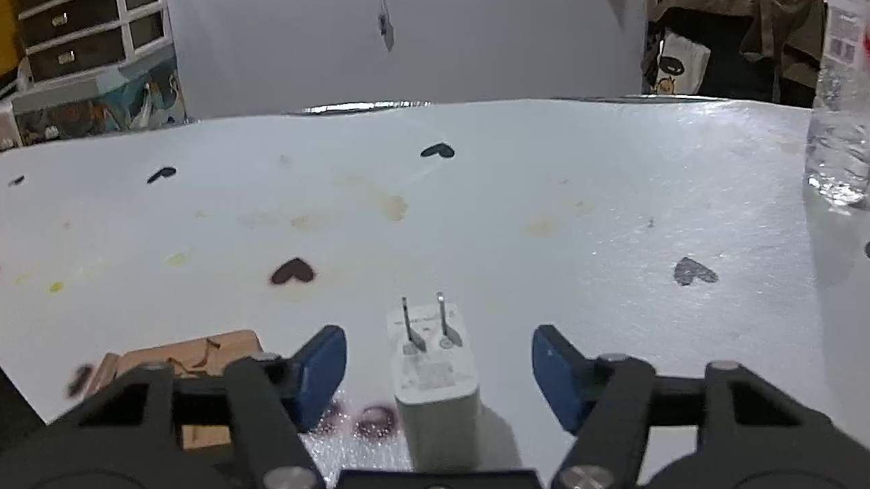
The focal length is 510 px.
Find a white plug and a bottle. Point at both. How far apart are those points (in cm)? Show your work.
White plug: pixel (433, 368), depth ~ 16.3 cm
Bottle: pixel (853, 11), depth ~ 25.0 cm
Gap across the image ~ 35.1 cm
Depth gap = 25.0 - 16.3 = 8.7 cm
Distance = sqrt(gap across the image**2 + depth gap**2) = sqrt(35.1**2 + 8.7**2) = 36.2 cm
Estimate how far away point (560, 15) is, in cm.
102.2
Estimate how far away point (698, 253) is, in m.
0.279
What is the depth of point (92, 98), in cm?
86.0
